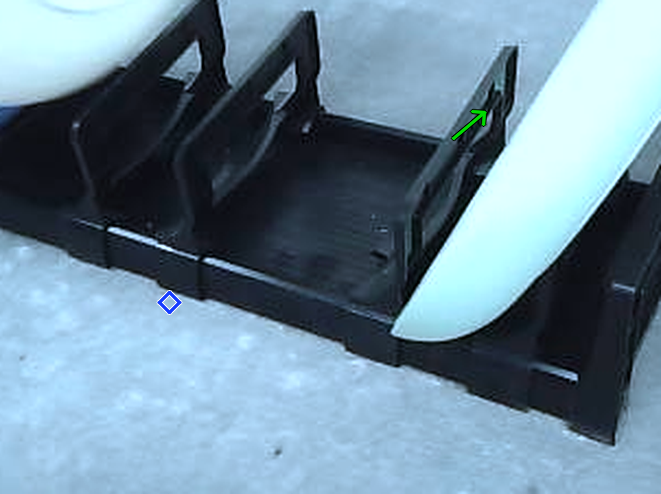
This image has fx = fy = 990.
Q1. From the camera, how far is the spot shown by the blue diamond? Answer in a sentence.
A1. Seen from the camera, the spot shown by the blue diamond lies at a depth of 42.2 centimetres.

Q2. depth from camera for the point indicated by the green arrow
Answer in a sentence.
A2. Along the camera's viewing axis, the point indicated by the green arrow is 38.2 centimetres out.

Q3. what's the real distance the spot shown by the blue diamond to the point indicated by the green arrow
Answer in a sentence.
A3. The 3D distance between the spot shown by the blue diamond and the point indicated by the green arrow comes to 15.3 centimetres.

